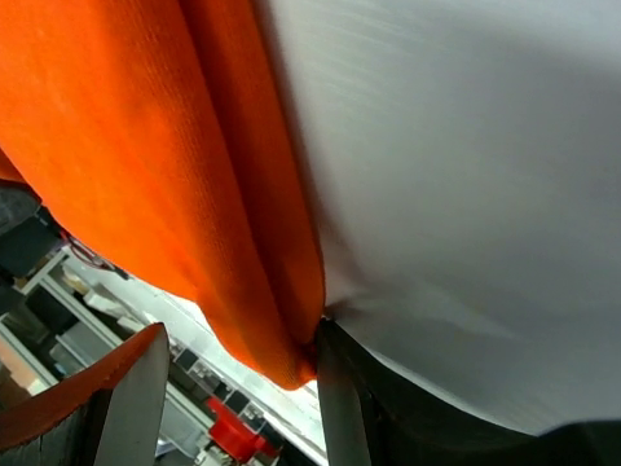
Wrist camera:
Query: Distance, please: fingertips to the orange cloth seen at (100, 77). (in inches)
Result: 3.5 inches away.
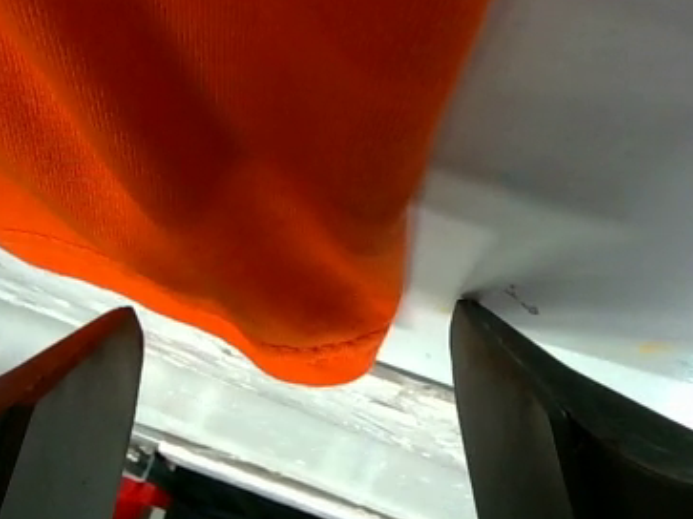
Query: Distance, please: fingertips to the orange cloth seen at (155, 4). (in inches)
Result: 3.1 inches away.
